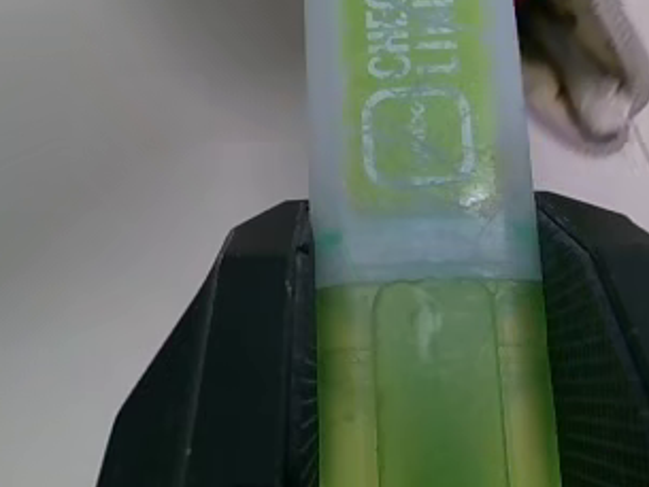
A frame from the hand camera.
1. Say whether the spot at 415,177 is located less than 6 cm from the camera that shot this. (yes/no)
No.
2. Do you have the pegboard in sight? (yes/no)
No.
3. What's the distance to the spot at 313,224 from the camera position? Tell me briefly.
About 8.8 cm.
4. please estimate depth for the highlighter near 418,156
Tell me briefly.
I'd estimate 8.7 cm.
